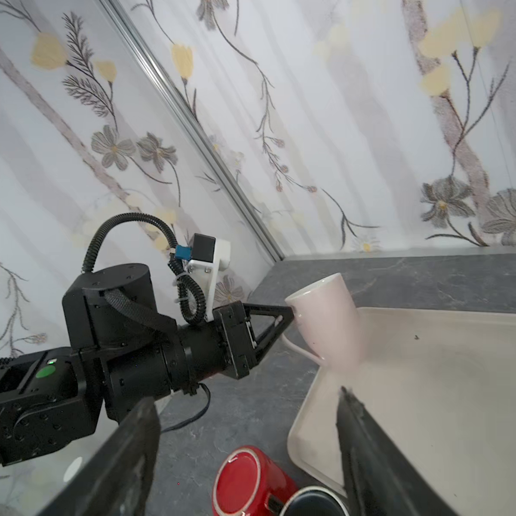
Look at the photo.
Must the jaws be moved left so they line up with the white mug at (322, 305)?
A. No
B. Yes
A

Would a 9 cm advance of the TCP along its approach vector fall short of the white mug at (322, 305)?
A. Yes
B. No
A

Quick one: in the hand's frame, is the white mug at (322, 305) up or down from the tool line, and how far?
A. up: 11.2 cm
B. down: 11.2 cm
B

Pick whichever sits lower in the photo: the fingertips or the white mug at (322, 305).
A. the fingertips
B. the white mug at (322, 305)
A

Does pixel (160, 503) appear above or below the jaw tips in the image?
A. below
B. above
A

